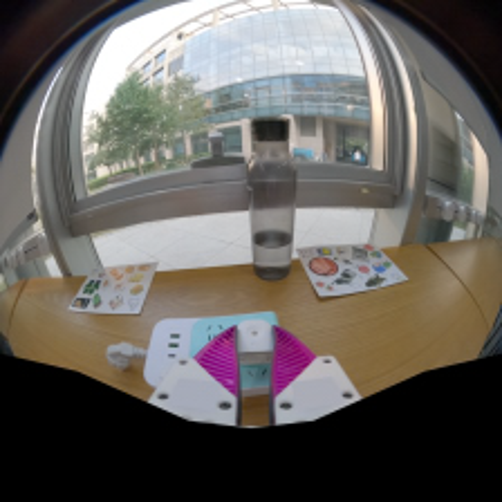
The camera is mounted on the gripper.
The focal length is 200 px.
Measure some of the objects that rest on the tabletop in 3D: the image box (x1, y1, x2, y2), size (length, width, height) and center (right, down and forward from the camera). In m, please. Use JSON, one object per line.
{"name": "white power plug", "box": [108, 343, 146, 370], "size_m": [0.056, 0.017, 0.041], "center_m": [-0.152, 0.133, 0.177]}

